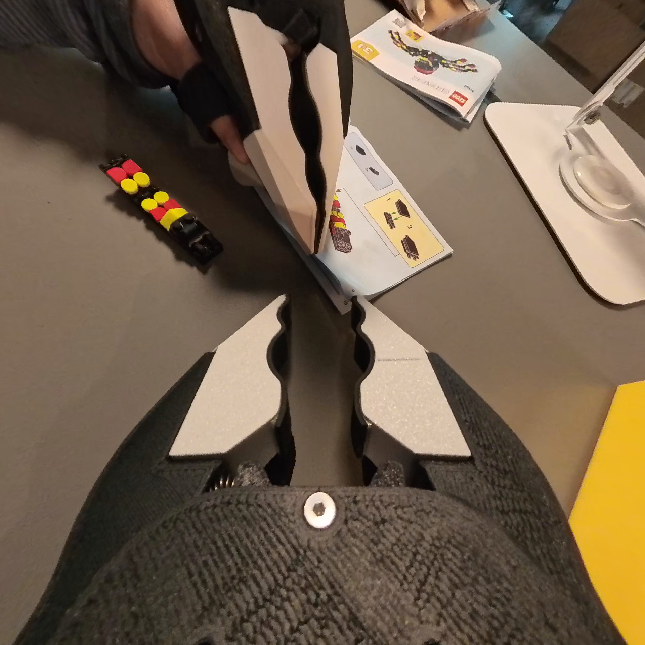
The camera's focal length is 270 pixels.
Does the camera see the grey table at x=104, y=314 at a greater distance than the open instruction booklet at x=384, y=223?

No

When you look at this picture and think about how far things are from the camera, which would you say is nearer, the long black lego build at x=160, y=206 or pixel x=19, y=612?

Pixel x=19, y=612

Report the depth value at the yellow sheet at x=614, y=488. [millimetres]

140 mm

Please compute the straight-line distance between the yellow sheet at x=614, y=488 and the open instruction booklet at x=384, y=223. [millimetres]

198 mm

